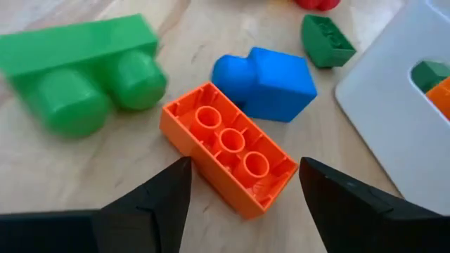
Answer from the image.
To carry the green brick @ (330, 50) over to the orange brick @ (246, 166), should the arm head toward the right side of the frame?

no

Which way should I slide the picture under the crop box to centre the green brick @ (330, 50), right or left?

left

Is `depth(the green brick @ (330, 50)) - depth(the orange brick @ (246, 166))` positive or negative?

positive

